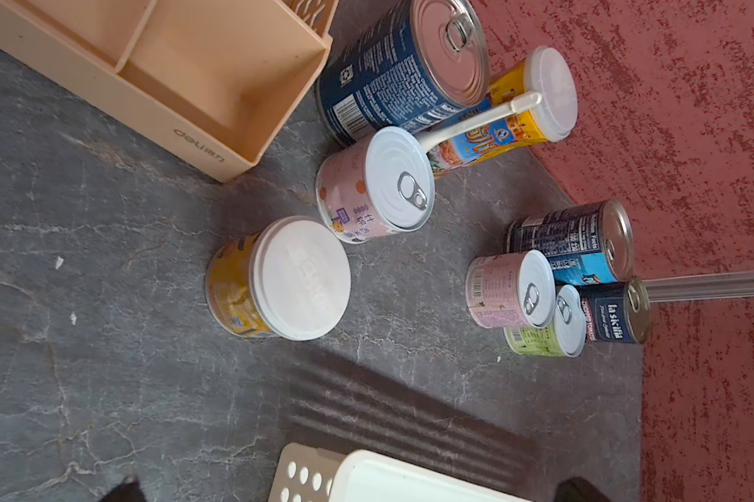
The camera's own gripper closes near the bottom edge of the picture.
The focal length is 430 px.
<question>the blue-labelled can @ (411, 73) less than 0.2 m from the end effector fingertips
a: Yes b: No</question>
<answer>b</answer>
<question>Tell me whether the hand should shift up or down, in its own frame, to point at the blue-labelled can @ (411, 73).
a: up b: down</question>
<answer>a</answer>
